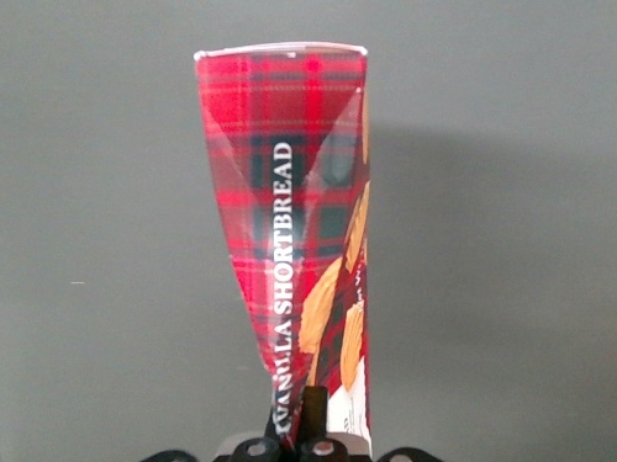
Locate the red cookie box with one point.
(293, 235)

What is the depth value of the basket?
I can't tell, because I don't see any basket.

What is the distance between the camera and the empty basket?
I can't see the empty basket here.

